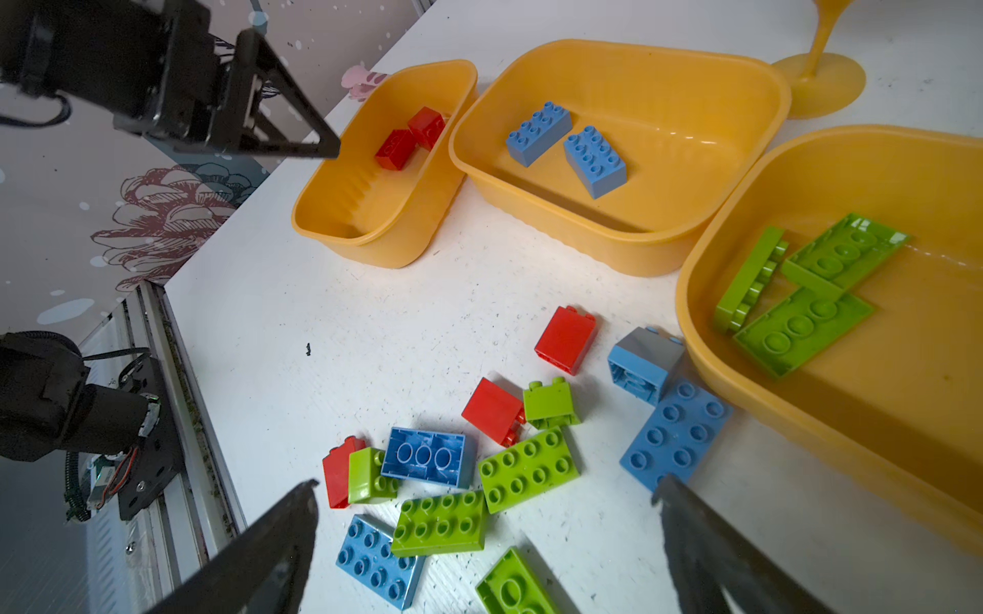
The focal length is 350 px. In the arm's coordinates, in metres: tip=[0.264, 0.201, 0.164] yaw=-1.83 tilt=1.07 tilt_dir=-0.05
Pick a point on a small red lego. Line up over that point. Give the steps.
Small red lego: at (564, 342)
Spot straight below the gripper: (576, 516)
Error right in the picture: about 0.010 m (as if seen from straight overhead; perspective puts the point's pixel left of the landing spot)
Error up in the picture: about 0.102 m
Picture right, in the arm's axes = (cos(yaw), sin(yaw)) = (cos(-1.83), sin(-1.83)) = (-0.256, -0.967)
Picture up, in the arm's axes = (-sin(yaw), cos(yaw)) = (0.967, -0.256)
Move = error right * picture right + error up * picture up = 0.010 * (-0.256, -0.967) + 0.102 * (0.967, -0.256) = (0.096, -0.036) m
Goal = tip + move = (0.264, 0.201) + (0.096, -0.036) = (0.360, 0.165) m
Length of the move = sqrt(0.096^2 + (-0.036)^2) = 0.103 m
Lined up already (within 0.02 m)? 0.103 >= 0.02, so no
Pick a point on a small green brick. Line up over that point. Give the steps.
Small green brick: at (442, 523)
Spot straight below the gripper: (576, 516)
Error right in the picture: about -0.083 m
Error up in the picture: about -0.002 m
Picture right, in the arm's axes = (cos(yaw), sin(yaw)) = (cos(-1.83), sin(-1.83)) = (-0.256, -0.967)
Picture up, in the arm's axes = (-sin(yaw), cos(yaw)) = (0.967, -0.256)
Move = error right * picture right + error up * picture up = -0.083 * (-0.256, -0.967) + (-0.002) * (0.967, -0.256) = (0.019, 0.081) m
Goal = tip + move = (0.264, 0.201) + (0.019, 0.081) = (0.283, 0.282) m
Length of the move = sqrt(0.019^2 + 0.081^2) = 0.083 m
Lined up already (within 0.02 m)? 0.083 >= 0.02, so no
